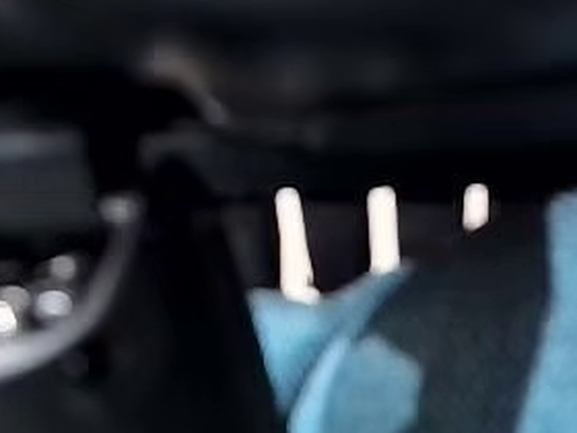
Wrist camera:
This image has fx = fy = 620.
How much distance separates the camera from the spot at <378, 207>? Answer: 0.131 meters
how about the spot at <349, 368>, is it farther than 0.19 meters from the camera Answer: No
What's the straight distance from the spot at <273, 31> over to the spot at <376, 407>? Answer: 0.071 meters
How far back is the spot at <376, 407> relative to the spot at <293, 188>, as seen by the camera? Answer: 0.026 meters
Estimate how far from the lens the spot at <254, 419> is. Answer: 0.081 meters
Give the depth of the spot at <273, 31> relative to the camera. Answer: 0.054 meters
How far is the spot at <126, 398> from the spot at <254, 419>? Answer: 0.019 meters
How much distance separates the camera from the spot at <126, 398>? Answer: 0.069 meters
